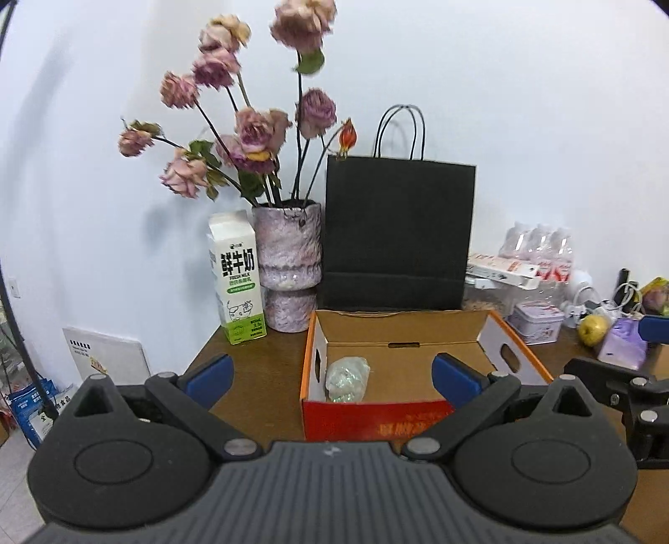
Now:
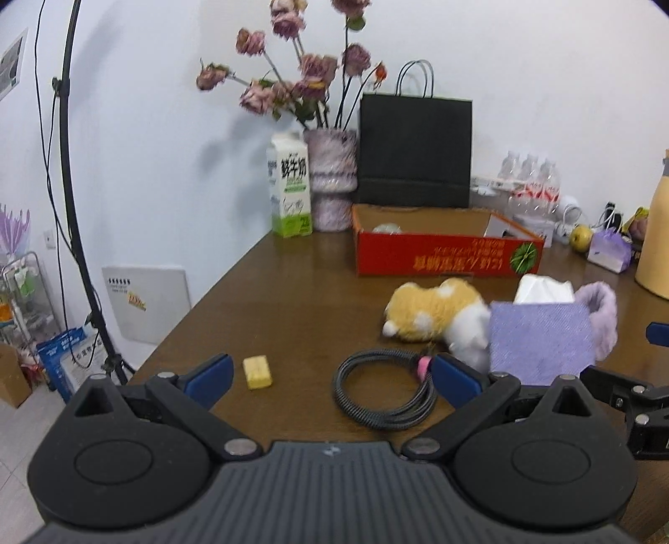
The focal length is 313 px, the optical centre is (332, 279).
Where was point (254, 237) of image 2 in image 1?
[209, 319]
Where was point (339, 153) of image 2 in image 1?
[296, 241]
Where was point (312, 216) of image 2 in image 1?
[265, 315]
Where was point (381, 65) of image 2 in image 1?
[348, 124]
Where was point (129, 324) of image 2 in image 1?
hidden
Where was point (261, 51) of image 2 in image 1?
[194, 103]
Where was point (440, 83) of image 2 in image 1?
[433, 134]
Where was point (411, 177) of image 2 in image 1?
[389, 271]
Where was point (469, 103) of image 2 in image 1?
[472, 168]
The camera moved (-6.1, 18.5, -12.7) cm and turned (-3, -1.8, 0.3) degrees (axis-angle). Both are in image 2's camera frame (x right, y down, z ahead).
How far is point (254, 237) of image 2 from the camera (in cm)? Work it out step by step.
In image 1: (209, 319)
Lens distortion: too large to triangulate
Depth by eye ≈ 88.3 cm
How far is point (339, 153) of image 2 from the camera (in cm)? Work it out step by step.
In image 1: (296, 241)
Lens distortion: too large to triangulate
Depth by eye ≈ 65.0 cm
